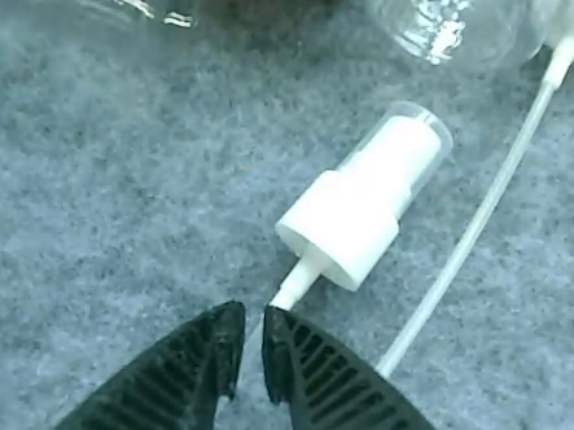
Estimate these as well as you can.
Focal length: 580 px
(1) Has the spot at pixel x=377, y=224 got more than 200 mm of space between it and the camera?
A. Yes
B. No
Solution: B
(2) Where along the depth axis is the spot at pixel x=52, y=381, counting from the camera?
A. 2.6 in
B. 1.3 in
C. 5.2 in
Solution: C
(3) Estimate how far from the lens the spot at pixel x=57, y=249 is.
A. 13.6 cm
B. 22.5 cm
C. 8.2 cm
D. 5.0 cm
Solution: A
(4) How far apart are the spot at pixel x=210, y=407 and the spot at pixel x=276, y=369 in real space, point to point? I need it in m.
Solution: 0.015 m
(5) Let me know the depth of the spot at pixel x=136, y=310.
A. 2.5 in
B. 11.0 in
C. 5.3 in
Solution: C
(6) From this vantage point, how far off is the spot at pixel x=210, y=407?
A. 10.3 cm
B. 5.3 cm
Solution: A
